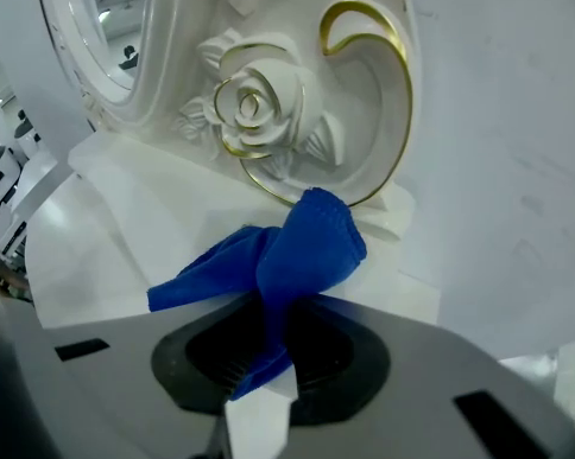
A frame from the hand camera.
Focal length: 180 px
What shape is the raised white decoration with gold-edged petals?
A rose flower

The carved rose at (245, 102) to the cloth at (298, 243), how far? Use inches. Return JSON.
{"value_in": 3.4}

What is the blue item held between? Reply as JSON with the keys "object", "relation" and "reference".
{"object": "blue cloth", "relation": "between", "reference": "black gripper fingers"}

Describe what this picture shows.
A gripper with black fingers holds a blue cloth in front of a white piece of furniture with an ornate mirror frame and gold-trimmed carving.

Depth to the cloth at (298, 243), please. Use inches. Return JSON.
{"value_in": 4.2}

